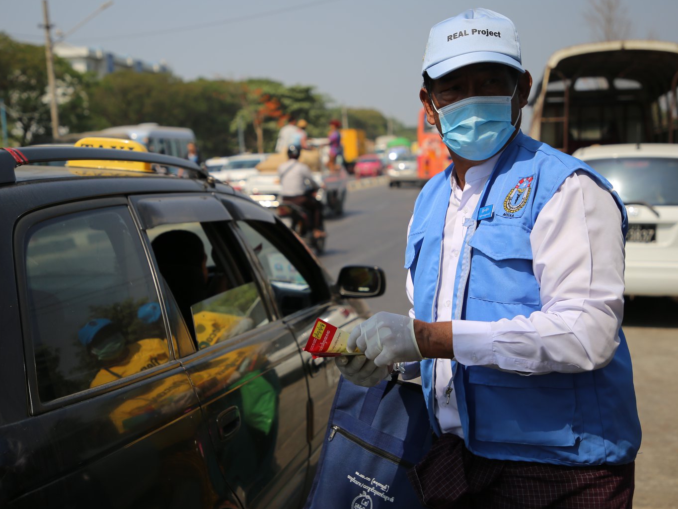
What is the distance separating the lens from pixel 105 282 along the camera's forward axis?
6.86 feet

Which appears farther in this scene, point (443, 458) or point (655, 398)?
point (655, 398)

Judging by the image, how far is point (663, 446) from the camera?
454 centimetres

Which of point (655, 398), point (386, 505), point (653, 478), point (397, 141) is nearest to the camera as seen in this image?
point (386, 505)

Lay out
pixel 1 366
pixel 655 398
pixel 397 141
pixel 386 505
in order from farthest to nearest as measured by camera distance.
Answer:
pixel 397 141
pixel 655 398
pixel 386 505
pixel 1 366

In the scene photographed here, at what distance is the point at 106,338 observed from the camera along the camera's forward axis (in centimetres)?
200

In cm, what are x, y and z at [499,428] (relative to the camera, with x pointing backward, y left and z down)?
(-167, -37, 40)

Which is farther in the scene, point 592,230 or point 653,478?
point 653,478

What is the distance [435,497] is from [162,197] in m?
1.36

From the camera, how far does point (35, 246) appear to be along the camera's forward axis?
1.81m

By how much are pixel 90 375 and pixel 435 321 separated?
90 centimetres

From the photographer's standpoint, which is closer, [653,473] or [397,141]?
[653,473]

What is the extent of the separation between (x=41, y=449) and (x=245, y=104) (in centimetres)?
7936

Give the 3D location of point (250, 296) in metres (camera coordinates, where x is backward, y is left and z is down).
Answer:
(-2.89, 0.36, 0.17)

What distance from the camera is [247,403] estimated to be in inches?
92.9

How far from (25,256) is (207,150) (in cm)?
7539

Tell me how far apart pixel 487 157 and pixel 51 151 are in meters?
1.32

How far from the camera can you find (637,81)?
47.0 feet

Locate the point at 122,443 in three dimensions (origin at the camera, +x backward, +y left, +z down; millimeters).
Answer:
(-1769, 535, 467)

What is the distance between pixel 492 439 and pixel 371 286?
5.95 ft

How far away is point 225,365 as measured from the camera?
233 centimetres

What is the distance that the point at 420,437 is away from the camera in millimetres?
1867

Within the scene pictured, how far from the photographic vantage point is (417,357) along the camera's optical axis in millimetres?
1603
